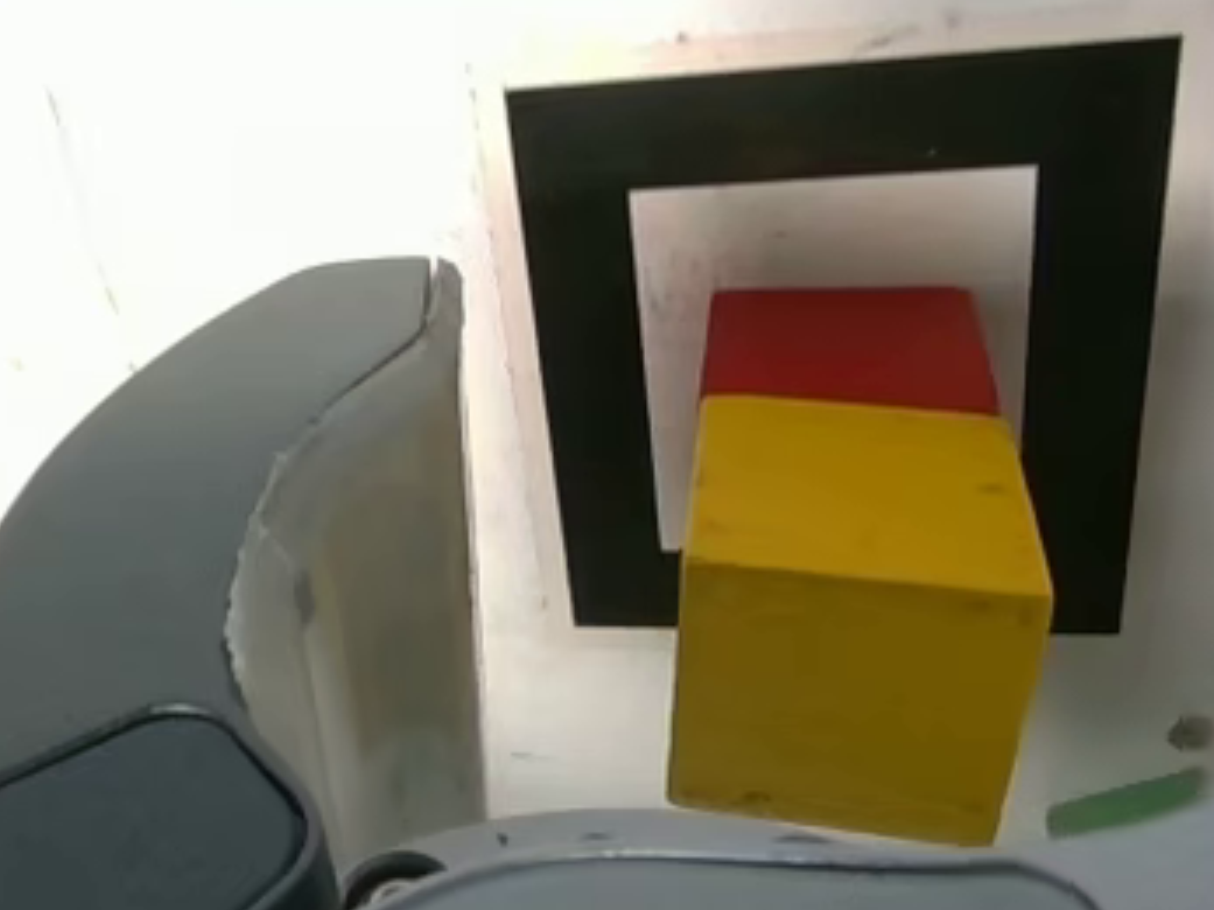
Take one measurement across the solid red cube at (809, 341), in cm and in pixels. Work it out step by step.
True size ≈ 4.0 cm
Opposite edges: (709, 335), (985, 352)
Size in pixels = √((985 - 709)² + (352 - 335)²) = 277 px
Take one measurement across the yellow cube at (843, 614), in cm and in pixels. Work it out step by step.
True size ≈ 4.0 cm
Opposite edges: (683, 595), (1044, 639)
Size in pixels = √((1044 - 683)² + (639 - 595)²) = 364 px
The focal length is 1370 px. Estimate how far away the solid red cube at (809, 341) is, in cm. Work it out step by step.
Distance = focal length · true size / size in pixels = 1370 · 4.0 / 277 = 19.8 cm
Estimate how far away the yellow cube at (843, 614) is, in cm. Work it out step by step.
Distance = focal length · true size / size in pixels = 1370 · 4.0 / 364 = 15.1 cm
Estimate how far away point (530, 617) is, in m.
0.268
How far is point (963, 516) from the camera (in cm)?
16.1
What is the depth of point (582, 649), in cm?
26.9
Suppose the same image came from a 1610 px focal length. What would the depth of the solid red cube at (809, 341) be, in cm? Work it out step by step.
Distance = focal length · true size / size in pixels = 1610 · 4.0 / 277 = 23.2 cm
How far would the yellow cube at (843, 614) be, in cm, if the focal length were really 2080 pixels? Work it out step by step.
Distance = focal length · true size / size in pixels = 2080 · 4.0 / 364 = 22.9 cm
